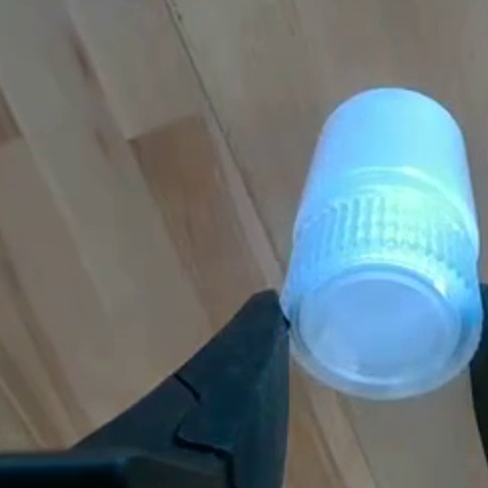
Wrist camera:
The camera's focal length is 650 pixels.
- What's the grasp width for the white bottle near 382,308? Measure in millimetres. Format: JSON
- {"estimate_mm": 29}
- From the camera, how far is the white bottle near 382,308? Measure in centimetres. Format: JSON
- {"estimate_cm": 9.2}
